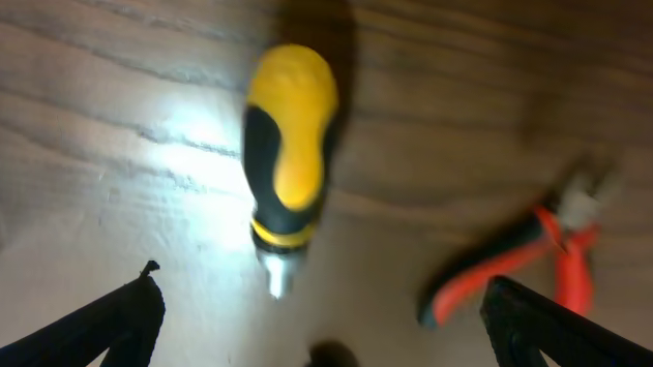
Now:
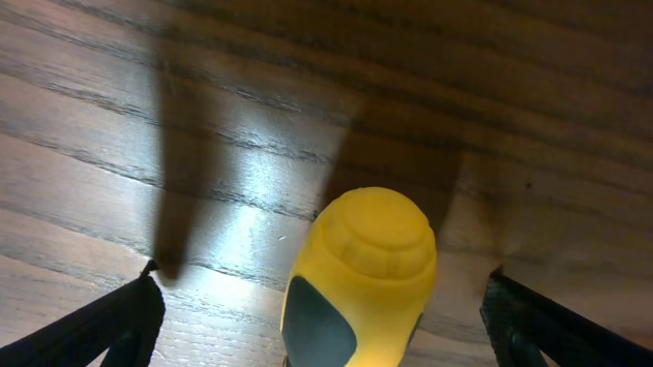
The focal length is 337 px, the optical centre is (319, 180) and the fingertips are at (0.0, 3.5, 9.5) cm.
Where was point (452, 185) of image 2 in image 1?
[352, 60]
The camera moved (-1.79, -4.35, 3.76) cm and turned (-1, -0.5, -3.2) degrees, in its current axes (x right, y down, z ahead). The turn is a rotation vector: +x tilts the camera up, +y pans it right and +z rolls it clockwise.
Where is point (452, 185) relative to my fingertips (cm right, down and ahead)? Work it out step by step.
Match in image 1: (352, 60)
Lens distortion: small
With the camera's turn undone = (352, 60) rotated by (1, 0.5, 3.2) degrees = (362, 55)
Shift in y = 55 - 185 = -130 px
Pixels from centre = 55 - 180 = -125 px
Depth = (focal length * move down - pixels from centre * move ahead) / shift = (337 * (-4.35) - (-125) * 3.76) / (-130) = (-1465.95 - (-470)) / (-130) = -995.95 / (-130) = 7.7 cm
Right of the camera = (x - centre x) * depth / focal length = (452 - 319) * 7.7 / 337 = 3.0 cm
Down from the camera = (y - centre y) * depth / focal length = (185 - 180) * 7.7 / 337 = 0.1 cm
Offset = (right, down, depth) - fingertips = (3.0, 0.1, 7.7) - (0.0, 3.5, 9.5) = (3.0, -3.4, -1.8) cm
Would closing now pinch that exact spot? no
